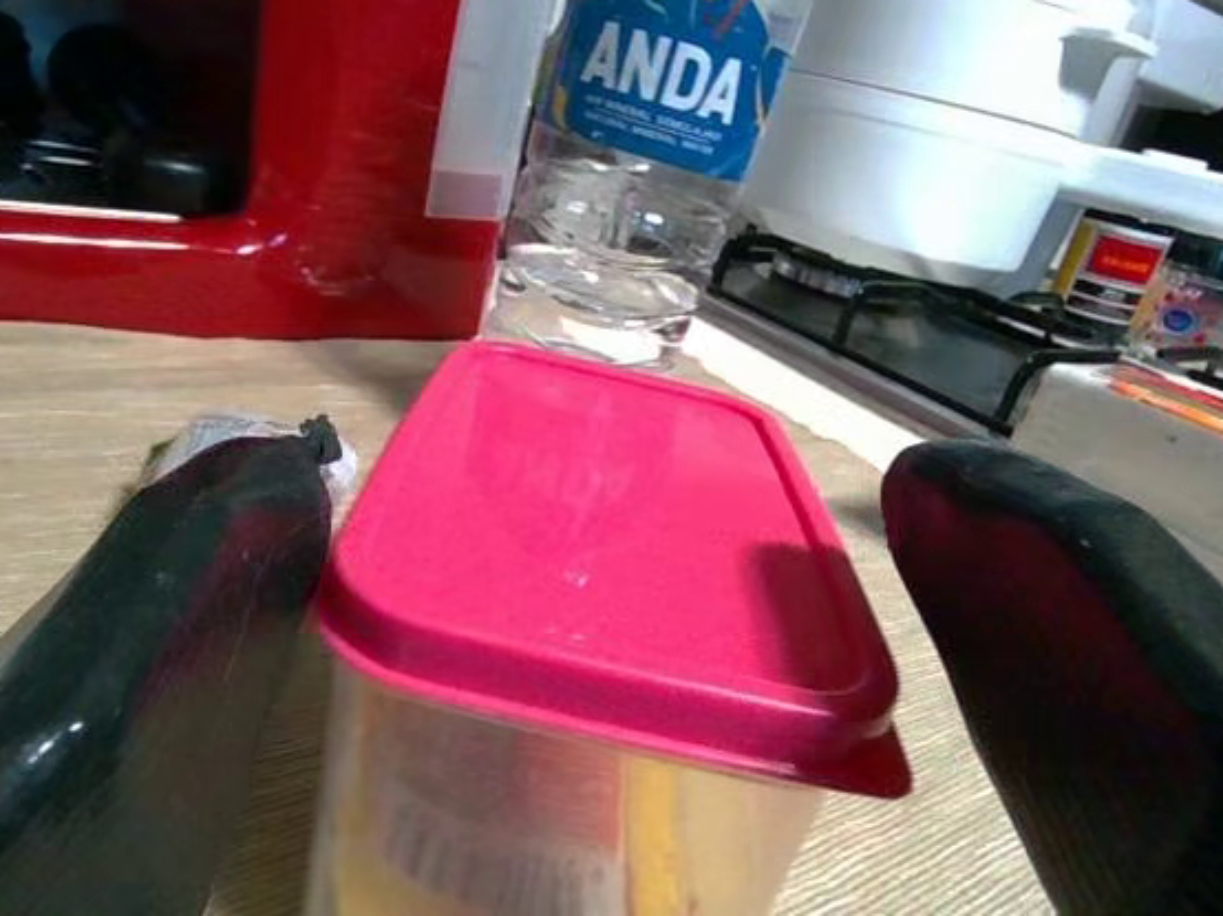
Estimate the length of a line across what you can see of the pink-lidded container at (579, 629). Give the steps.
Real size ~ 5.5 cm
Endpoints: (323, 629), (877, 629)
Size in pixels = 877 - 323 = 554 px
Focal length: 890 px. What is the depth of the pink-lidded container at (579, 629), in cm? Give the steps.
Depth = focal length * real size / size in pixels = 890 * 5.5 / 554 = 8.8 cm
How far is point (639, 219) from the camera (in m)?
0.212
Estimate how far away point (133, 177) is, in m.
0.278
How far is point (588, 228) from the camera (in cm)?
21.9
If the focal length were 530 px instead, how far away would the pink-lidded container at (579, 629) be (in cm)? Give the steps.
Depth = focal length * real size / size in pixels = 530 * 5.5 / 554 = 5.3 cm
